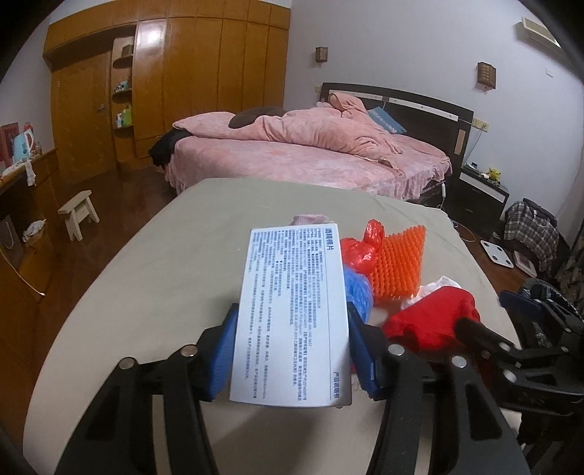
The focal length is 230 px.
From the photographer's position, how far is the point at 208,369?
6.9cm

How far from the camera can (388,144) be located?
1.131 m

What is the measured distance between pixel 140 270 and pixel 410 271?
0.312 m

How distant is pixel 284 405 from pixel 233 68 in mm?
3463

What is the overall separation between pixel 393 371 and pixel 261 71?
3.683 metres

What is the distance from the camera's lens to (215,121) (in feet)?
4.159

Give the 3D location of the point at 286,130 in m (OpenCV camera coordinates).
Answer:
(-0.030, -0.608, 1.031)

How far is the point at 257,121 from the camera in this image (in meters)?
1.090

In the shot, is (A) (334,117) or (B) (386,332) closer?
(B) (386,332)

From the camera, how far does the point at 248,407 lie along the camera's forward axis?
0.433ft

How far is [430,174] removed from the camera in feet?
4.079

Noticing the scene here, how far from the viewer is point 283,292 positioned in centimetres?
11.1

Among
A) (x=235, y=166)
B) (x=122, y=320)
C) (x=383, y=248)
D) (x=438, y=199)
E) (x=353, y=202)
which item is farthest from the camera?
(x=438, y=199)

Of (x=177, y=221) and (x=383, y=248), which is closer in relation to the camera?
(x=383, y=248)

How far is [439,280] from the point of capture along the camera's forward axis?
19.6 cm

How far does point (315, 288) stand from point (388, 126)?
2.310 meters

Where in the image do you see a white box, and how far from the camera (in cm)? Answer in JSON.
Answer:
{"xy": [292, 314], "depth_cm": 10.3}

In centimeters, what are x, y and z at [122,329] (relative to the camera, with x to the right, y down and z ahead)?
(-16.9, 7.9, 16.5)
